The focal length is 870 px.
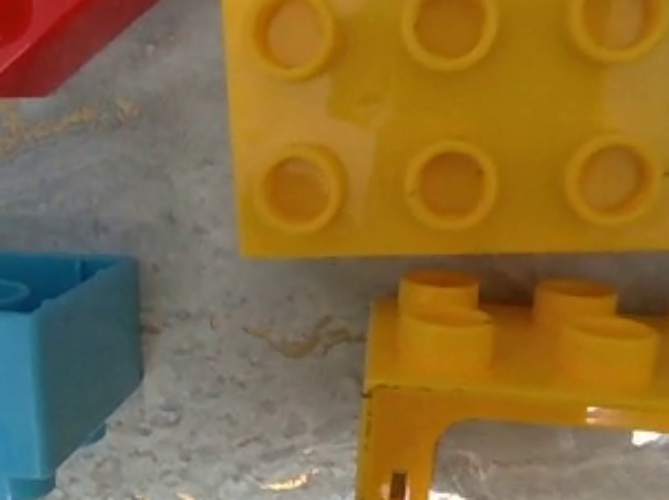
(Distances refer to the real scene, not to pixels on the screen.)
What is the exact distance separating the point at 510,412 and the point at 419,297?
3.0 centimetres

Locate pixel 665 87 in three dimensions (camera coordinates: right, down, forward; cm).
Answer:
(3.3, -1.6, 8.8)

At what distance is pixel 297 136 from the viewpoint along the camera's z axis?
94 mm

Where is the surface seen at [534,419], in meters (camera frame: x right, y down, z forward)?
(0.027, 0.023, 0.115)

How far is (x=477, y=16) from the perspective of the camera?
0.292 ft

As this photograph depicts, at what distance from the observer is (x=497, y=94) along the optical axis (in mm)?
90

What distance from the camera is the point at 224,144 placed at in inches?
4.52

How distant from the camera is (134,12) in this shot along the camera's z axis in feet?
0.36

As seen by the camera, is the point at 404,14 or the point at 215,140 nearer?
the point at 404,14

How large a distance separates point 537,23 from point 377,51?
0.02 metres

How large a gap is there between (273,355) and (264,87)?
4.1 centimetres

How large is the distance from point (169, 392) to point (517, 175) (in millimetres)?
60

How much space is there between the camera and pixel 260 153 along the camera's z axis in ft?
0.31

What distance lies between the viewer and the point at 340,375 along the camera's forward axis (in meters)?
0.12

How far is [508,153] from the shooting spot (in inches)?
3.59

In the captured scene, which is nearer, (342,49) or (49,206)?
(342,49)

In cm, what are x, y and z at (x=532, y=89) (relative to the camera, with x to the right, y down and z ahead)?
(2.0, -1.6, 8.9)

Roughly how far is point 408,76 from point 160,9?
3.9cm

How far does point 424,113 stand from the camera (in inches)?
3.60

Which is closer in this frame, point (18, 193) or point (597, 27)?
point (597, 27)
